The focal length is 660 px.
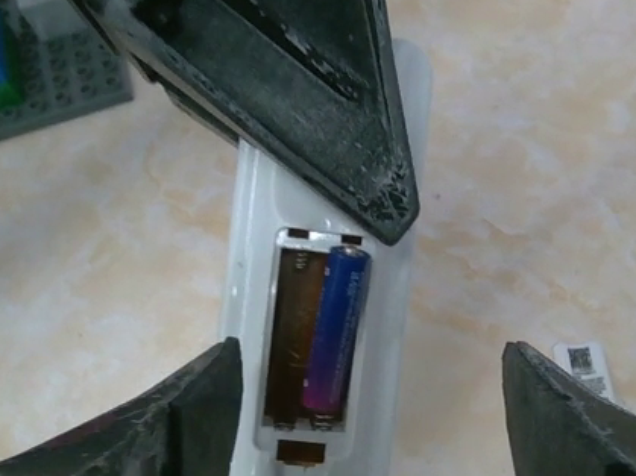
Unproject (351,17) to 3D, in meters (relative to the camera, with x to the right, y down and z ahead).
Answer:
(0.008, -0.052, 0.158)

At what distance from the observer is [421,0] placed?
442 mm

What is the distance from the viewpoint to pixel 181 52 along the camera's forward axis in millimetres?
151

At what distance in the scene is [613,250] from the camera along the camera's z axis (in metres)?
0.33

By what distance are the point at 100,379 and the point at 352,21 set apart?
25.0cm

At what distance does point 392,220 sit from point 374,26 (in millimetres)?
46

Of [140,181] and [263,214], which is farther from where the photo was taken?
[140,181]

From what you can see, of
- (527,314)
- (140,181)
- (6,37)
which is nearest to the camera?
(527,314)

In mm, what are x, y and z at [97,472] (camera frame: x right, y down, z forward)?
(-26, 28, 80)

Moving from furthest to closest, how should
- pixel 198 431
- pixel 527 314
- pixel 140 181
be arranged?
pixel 140 181 > pixel 527 314 > pixel 198 431

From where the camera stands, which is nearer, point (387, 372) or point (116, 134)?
point (387, 372)

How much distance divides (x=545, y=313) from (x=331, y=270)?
19.7 centimetres

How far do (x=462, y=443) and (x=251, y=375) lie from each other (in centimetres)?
16.7

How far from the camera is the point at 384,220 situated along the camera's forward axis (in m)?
0.16

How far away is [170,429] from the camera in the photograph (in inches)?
3.95

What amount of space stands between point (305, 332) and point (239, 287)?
21 mm

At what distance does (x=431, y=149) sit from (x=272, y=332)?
242mm

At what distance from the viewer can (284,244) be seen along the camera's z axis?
16.5cm

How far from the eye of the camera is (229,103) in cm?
15.1

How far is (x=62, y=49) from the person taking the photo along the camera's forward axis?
0.45m

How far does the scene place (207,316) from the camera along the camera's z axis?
35.0 centimetres

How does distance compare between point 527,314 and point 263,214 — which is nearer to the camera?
point 263,214

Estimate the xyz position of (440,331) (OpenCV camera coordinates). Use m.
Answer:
(0.063, 0.047, 0.326)
